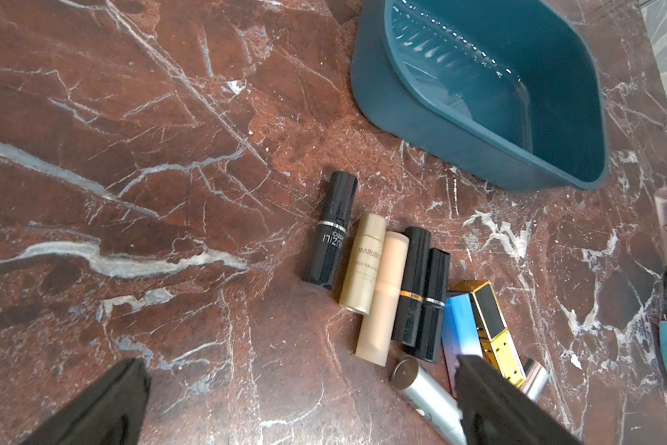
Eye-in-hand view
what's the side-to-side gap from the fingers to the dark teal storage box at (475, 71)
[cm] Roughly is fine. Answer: Right: 19 cm
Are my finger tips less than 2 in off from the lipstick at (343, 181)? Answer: No
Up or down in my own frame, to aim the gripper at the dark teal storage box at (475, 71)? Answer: Up
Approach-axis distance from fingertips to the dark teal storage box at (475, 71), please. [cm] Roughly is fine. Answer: 29 cm
